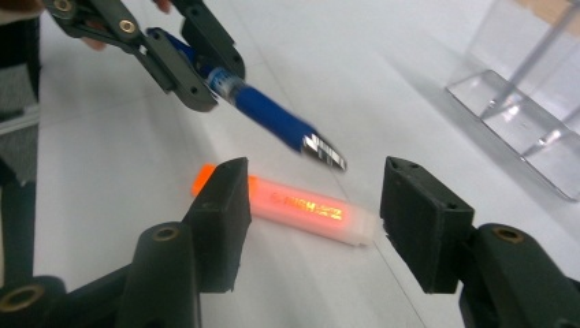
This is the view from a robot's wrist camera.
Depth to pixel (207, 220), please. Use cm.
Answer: 7.3
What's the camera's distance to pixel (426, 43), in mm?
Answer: 295
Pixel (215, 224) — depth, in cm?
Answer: 7.3
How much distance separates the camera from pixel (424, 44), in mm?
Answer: 294
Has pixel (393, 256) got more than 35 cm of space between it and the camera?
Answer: No.
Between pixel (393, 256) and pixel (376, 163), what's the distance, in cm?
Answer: 6.8
